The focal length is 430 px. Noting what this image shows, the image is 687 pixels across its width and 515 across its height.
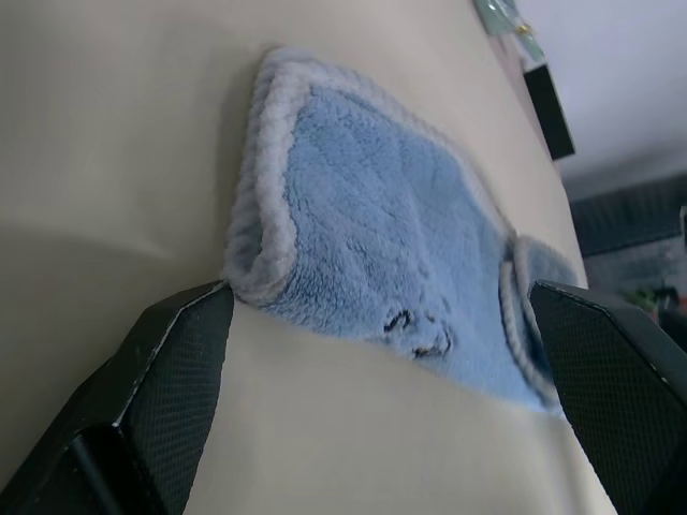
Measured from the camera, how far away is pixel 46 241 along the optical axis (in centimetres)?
7.3

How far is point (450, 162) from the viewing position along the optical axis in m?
0.200

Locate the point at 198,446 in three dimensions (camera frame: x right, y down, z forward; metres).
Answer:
(-0.026, 0.033, 0.074)

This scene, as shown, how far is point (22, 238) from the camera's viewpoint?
70 mm

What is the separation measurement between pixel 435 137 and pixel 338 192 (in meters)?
0.091

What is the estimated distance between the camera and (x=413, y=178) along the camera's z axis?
0.174 m

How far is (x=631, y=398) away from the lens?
0.065 meters

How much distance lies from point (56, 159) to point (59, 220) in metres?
0.012

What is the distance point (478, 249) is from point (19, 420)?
8.21 inches

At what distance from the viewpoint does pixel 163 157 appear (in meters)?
0.094

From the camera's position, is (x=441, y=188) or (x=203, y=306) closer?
(x=203, y=306)

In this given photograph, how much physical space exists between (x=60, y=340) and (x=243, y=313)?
0.037 metres

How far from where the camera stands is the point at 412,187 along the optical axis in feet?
0.565

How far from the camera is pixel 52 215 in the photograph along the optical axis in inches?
2.92

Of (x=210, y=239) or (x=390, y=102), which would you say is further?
(x=390, y=102)

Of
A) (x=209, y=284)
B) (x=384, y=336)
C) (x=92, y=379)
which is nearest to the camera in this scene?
(x=92, y=379)

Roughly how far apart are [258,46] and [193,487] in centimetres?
11.7

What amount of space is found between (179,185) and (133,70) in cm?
2.7

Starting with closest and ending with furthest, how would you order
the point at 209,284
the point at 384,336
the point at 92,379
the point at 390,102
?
the point at 92,379 < the point at 209,284 < the point at 384,336 < the point at 390,102

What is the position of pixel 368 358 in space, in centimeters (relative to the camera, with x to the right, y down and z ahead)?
(0.8, 3.1, 13.3)

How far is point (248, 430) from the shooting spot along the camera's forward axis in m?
0.093

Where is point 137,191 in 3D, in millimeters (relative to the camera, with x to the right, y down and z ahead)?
(-43, -14, 88)
